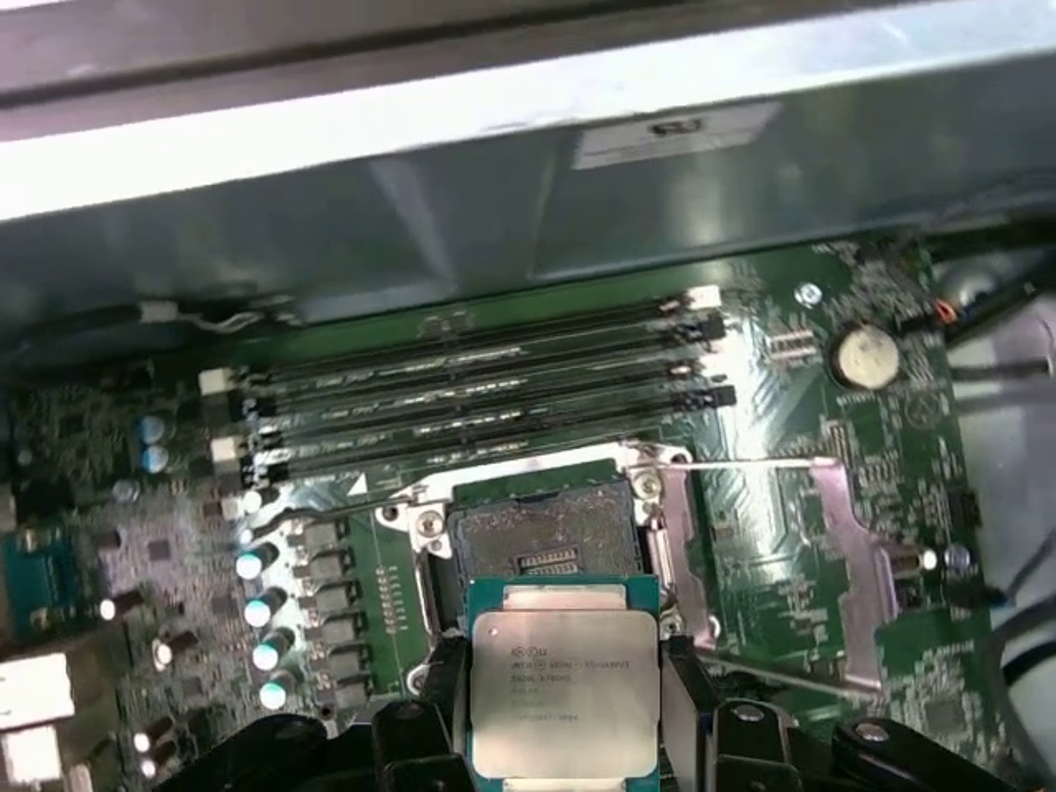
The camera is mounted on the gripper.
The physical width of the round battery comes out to 2 centimeters.
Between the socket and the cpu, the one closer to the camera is the cpu.
